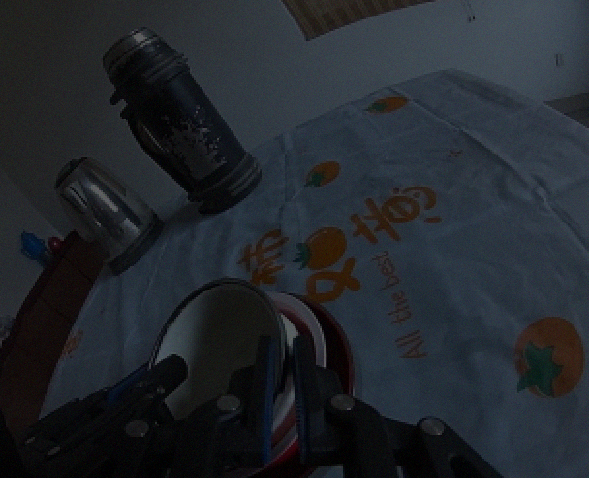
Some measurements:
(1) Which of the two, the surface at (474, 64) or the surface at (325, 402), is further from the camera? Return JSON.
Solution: {"result": "surface at (474, 64)"}
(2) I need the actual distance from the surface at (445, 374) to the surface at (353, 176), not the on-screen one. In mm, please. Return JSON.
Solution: {"result_mm": 268}
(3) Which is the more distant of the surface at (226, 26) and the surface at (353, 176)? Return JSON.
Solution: {"result": "surface at (226, 26)"}
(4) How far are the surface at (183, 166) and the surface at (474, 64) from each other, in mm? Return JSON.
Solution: {"result_mm": 1865}
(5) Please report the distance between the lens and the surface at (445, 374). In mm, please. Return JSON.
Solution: {"result_mm": 151}
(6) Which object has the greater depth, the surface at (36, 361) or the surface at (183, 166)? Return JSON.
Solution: {"result": "surface at (36, 361)"}
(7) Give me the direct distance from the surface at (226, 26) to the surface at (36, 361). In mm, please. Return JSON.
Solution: {"result_mm": 2343}
